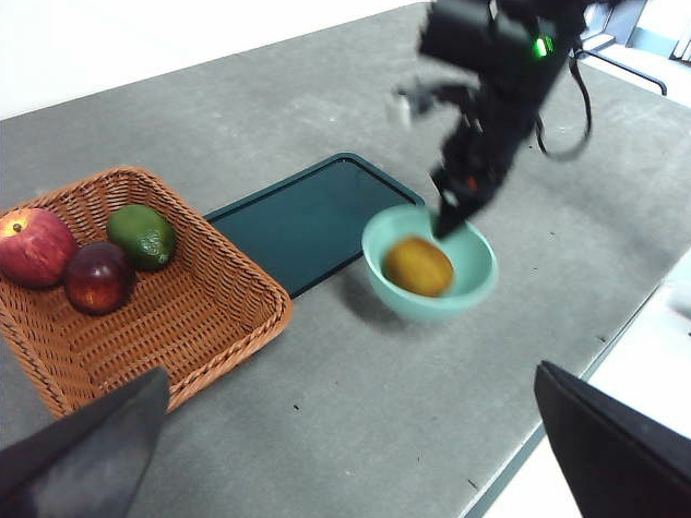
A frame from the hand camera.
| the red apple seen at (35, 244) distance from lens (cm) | 45.5 |
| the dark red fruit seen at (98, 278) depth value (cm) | 44.8 |
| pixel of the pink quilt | Not in frame. |
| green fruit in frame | 1. |
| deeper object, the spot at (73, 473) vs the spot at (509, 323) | spot at (509, 323) |
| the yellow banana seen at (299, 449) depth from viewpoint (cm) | Yellow banana not visible. |
